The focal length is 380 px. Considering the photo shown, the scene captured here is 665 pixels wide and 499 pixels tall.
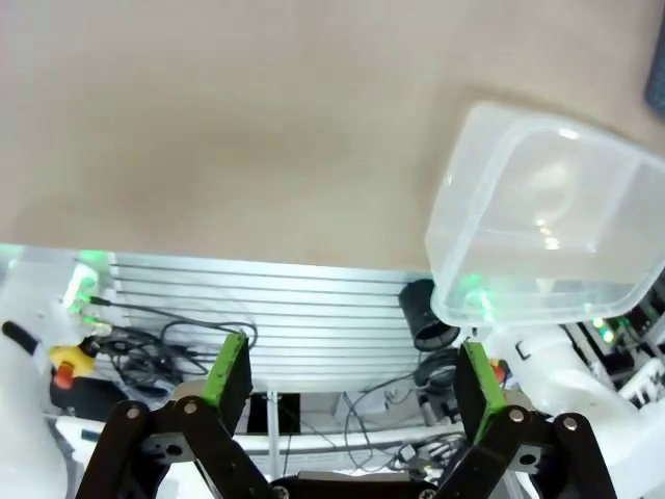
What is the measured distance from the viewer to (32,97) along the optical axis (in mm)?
242

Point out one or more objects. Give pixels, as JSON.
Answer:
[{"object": "empty clear tub", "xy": [546, 217]}]

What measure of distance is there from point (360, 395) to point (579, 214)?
62.4cm

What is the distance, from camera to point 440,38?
0.894 feet

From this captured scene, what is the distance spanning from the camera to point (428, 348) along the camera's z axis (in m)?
0.60

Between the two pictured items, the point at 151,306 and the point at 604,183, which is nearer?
the point at 604,183

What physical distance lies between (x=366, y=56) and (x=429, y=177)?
0.438ft

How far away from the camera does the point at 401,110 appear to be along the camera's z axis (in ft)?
1.02

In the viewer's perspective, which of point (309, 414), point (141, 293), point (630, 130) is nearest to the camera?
point (630, 130)

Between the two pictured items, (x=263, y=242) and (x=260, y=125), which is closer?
(x=260, y=125)

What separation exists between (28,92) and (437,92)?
14.76 inches

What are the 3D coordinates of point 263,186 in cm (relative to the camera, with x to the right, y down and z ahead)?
(-6.3, -6.3, 33.9)

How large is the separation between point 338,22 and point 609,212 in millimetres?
427

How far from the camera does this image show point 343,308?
666 millimetres

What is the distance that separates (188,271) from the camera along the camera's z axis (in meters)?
0.56

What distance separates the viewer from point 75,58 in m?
0.23

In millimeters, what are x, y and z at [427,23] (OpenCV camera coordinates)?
(78, -191, 263)

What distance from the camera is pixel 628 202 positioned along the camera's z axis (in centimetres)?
41.1
